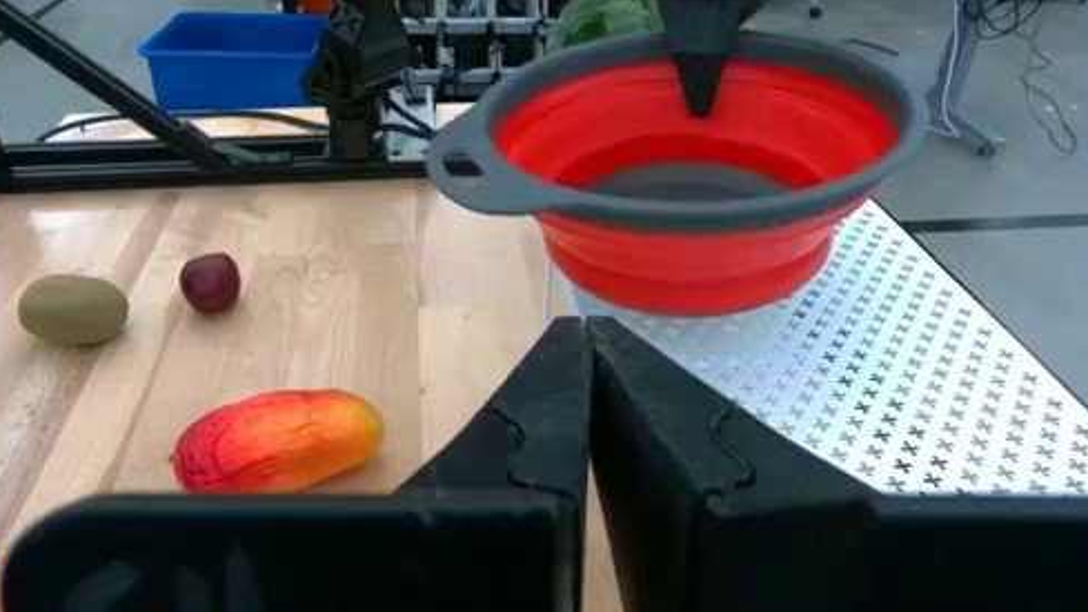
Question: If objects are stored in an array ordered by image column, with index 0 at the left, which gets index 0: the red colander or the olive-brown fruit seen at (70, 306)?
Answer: the olive-brown fruit

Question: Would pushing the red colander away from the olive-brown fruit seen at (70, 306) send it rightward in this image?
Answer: yes

